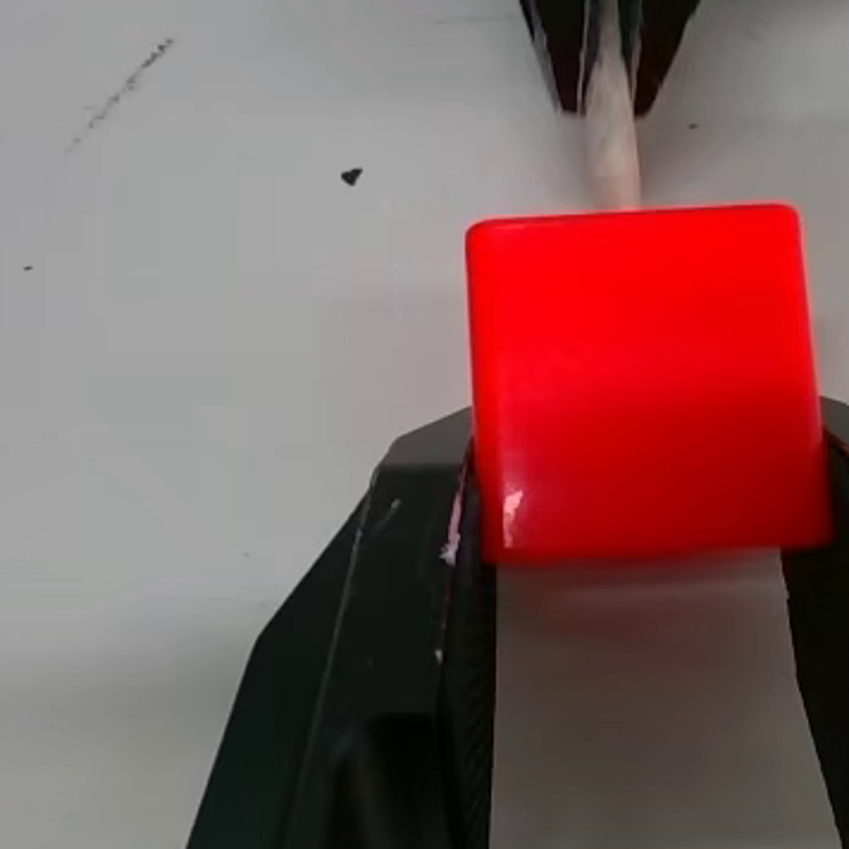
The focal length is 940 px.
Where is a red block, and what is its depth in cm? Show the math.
Position in the image: (645, 366)
Edge pixels: (636, 214), (656, 554)
Apparent span = sqrt((656 - 636)**2 + (554 - 214)**2) = 341 px
Actual span ~ 2.8 cm
Depth = focal length * actual span / apparent span = 940 * 2.8 / 341 = 7.7 cm
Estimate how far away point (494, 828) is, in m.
0.09
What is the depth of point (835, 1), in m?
0.12
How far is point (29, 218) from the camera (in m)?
0.11
